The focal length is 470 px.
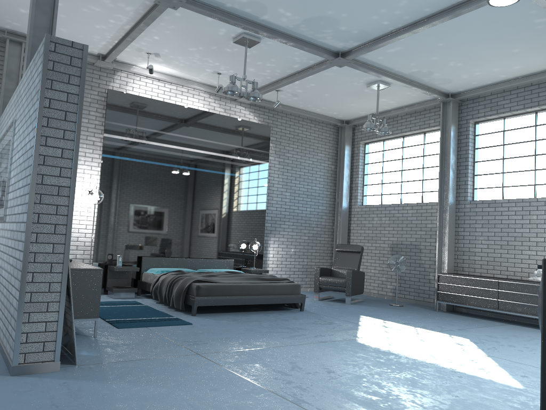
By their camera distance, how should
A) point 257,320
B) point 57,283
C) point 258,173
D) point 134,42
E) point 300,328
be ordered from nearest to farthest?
point 57,283 < point 300,328 < point 257,320 < point 134,42 < point 258,173

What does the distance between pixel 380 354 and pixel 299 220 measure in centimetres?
599

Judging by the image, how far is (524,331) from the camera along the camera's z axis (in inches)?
264

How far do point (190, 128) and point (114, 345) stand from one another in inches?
208

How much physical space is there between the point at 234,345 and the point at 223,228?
469 centimetres

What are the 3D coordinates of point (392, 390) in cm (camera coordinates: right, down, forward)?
(89, 138, 353)

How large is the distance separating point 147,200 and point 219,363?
4983 mm

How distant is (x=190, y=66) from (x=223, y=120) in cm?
143

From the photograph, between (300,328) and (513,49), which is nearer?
(300,328)

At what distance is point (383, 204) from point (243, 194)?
3208 millimetres

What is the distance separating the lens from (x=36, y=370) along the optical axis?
11.2 feet

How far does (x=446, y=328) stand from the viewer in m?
6.60

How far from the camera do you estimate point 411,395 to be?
3437mm

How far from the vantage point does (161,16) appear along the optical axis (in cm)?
641

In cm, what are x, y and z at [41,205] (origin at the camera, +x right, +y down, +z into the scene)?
(-171, 1, 349)

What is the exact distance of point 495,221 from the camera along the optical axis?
817 centimetres

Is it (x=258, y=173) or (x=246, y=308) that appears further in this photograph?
(x=258, y=173)

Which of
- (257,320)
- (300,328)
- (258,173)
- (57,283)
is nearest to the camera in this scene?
(57,283)

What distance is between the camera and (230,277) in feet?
24.2

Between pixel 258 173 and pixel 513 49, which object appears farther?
pixel 258 173

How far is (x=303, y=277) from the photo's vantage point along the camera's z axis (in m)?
10.6

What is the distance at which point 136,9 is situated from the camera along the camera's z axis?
20.5ft

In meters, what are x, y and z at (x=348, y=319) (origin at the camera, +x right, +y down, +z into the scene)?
(1.10, 1.66, 6.85)
